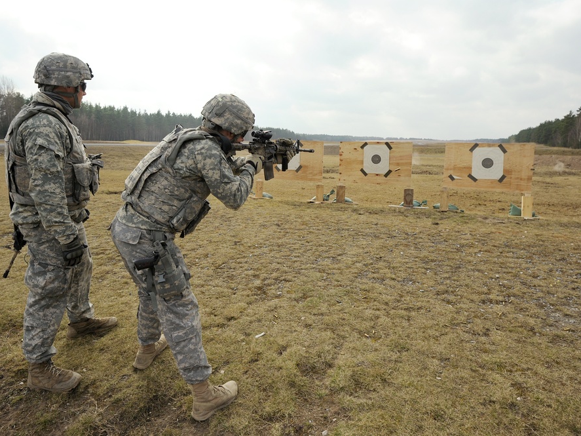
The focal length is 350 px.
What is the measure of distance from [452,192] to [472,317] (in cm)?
1200

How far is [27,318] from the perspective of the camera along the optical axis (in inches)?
99.3

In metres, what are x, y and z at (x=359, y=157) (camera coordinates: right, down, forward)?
(2.12, -1.88, 10.98)

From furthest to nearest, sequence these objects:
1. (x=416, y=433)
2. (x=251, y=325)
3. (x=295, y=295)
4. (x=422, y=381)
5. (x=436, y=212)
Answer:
(x=436, y=212) > (x=295, y=295) > (x=251, y=325) > (x=422, y=381) > (x=416, y=433)

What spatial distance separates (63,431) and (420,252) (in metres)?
5.19

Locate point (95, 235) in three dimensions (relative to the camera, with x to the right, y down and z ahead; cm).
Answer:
(-371, 34, 667)

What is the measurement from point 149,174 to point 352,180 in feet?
30.1

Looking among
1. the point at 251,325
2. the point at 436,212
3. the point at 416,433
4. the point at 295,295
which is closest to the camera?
the point at 416,433

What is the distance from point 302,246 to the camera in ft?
20.3

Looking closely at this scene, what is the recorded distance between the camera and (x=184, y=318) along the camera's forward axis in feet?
7.71

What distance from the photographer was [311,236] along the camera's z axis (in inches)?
269

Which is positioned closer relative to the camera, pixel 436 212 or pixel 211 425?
pixel 211 425

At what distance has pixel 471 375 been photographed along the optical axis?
2.74m

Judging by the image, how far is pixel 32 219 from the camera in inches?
98.2

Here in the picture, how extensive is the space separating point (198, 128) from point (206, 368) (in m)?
1.66

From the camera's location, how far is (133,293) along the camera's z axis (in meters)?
4.16

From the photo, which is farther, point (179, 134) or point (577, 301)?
point (577, 301)

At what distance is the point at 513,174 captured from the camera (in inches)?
376

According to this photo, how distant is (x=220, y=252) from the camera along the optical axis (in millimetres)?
5797

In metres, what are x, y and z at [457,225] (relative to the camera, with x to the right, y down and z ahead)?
(3.65, 0.16, 7.81)

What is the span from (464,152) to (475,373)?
8.47m

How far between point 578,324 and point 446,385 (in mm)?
1934

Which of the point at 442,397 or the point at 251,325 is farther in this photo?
the point at 251,325
